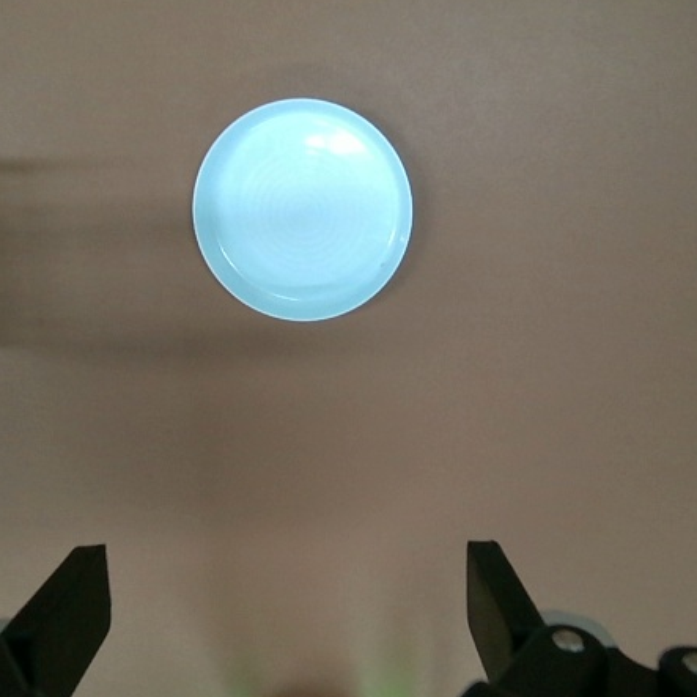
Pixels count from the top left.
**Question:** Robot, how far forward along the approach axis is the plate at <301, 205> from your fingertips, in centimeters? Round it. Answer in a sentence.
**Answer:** Along where the gripper points, the separation between its tips and the plate at <301, 205> is 38 cm.

